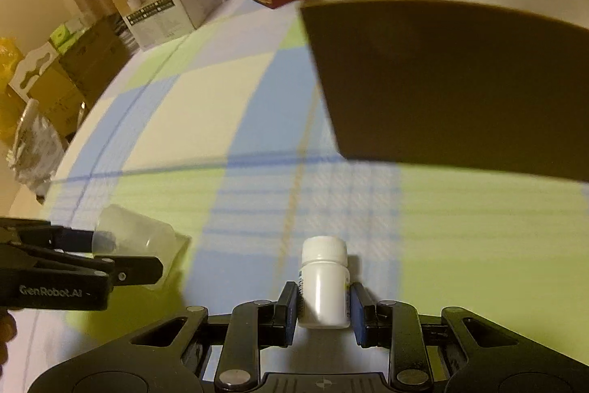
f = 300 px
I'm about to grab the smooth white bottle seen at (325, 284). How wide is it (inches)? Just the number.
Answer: 1
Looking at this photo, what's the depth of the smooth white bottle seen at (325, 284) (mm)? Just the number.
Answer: 133
